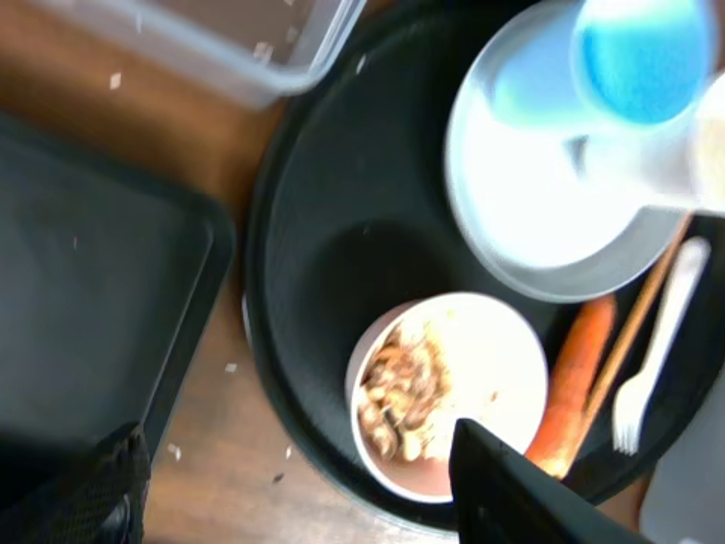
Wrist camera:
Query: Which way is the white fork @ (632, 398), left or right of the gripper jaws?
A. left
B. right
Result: B. right
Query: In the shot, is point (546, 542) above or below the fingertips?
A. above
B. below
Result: B. below
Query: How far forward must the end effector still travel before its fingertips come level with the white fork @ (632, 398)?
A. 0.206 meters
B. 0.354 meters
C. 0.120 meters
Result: A. 0.206 meters
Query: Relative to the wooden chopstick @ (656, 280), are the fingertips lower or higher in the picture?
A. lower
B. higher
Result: A. lower
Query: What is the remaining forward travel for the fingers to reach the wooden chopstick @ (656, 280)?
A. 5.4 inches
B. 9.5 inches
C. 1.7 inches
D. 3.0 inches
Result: B. 9.5 inches
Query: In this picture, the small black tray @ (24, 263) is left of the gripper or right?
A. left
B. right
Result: A. left
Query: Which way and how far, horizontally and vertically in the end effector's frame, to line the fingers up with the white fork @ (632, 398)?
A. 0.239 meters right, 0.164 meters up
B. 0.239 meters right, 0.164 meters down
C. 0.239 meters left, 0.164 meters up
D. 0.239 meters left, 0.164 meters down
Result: B. 0.239 meters right, 0.164 meters down
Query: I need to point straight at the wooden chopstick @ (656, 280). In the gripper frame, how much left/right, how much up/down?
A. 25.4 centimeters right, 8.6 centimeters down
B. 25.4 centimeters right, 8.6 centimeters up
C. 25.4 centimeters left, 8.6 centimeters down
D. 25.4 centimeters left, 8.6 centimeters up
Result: A. 25.4 centimeters right, 8.6 centimeters down
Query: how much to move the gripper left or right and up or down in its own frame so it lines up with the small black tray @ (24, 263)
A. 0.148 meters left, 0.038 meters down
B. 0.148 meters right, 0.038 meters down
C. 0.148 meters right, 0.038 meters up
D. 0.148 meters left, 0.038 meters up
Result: A. 0.148 meters left, 0.038 meters down
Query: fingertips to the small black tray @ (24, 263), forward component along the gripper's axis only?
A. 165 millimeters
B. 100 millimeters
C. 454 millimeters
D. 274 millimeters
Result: A. 165 millimeters
